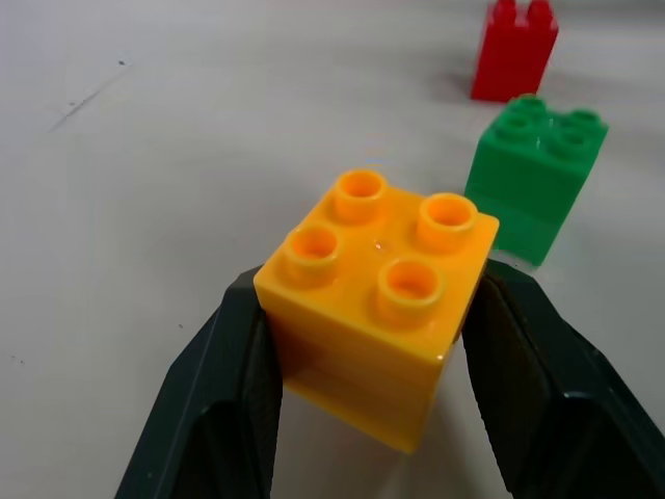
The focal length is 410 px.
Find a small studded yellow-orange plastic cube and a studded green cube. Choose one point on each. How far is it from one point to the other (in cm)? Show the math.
Small studded yellow-orange plastic cube: at (366, 290), depth ~ 7.0 cm
Studded green cube: at (536, 155), depth ~ 11.5 cm
Offset in the image plane ~ 6.2 cm
Depth offset = 11.5 - 7.0 = 4.5 cm
Total distance = sqrt(offset in the image plane**2 + depth offset**2) = sqrt(6.2**2 + 4.5**2) = 7.7 cm
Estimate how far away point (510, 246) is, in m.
0.14
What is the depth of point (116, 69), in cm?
24.6
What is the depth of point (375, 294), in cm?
6.9
